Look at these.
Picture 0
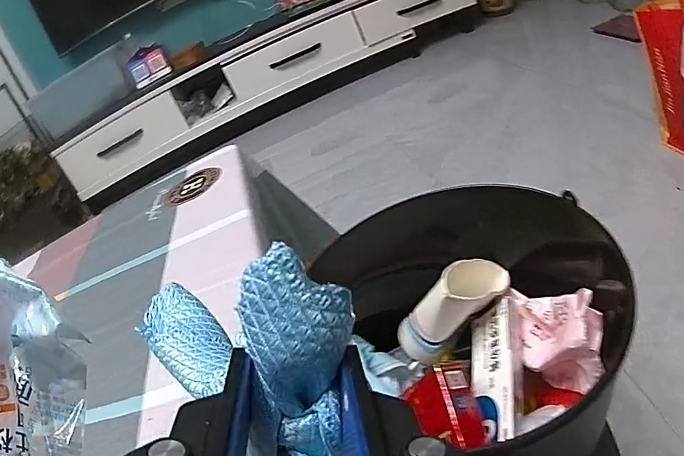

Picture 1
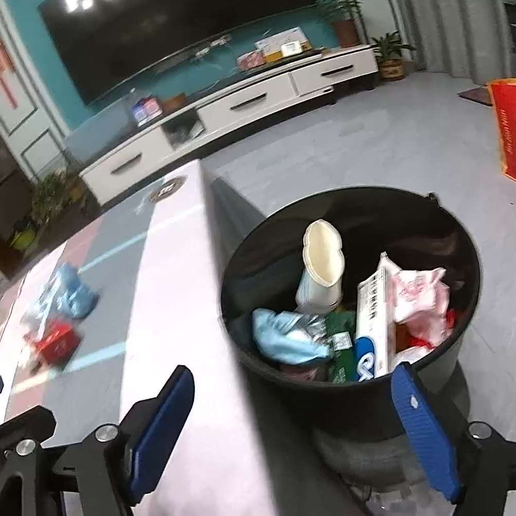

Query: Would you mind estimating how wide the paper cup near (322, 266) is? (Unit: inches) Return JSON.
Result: {"estimate_in": 1.5}
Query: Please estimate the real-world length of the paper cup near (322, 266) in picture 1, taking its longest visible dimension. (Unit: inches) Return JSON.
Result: {"estimate_in": 4.1}
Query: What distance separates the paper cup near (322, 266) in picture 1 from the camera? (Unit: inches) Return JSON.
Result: {"estimate_in": 12.2}
